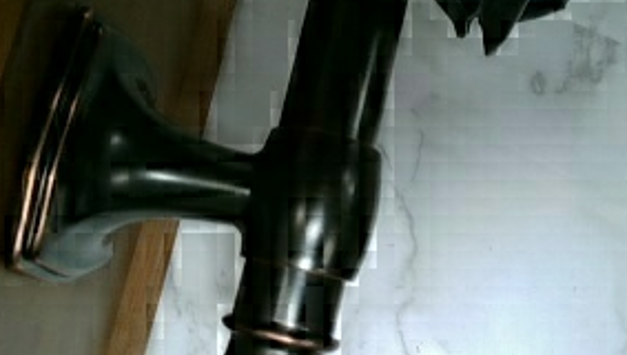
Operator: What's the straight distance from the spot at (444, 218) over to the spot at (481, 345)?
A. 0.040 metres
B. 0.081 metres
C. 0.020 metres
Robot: A
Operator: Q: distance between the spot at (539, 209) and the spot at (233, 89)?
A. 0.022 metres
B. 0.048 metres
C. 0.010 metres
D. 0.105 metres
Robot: D
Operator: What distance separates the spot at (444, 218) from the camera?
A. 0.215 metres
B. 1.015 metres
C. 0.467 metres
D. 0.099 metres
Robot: A
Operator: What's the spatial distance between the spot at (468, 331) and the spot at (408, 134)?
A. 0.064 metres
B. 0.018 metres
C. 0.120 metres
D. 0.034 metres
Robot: A
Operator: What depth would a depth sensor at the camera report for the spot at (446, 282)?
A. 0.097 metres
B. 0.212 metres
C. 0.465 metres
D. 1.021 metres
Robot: B
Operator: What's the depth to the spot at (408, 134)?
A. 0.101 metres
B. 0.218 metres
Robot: B
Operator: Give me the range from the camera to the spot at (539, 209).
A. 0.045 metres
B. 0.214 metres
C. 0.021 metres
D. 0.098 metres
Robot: B
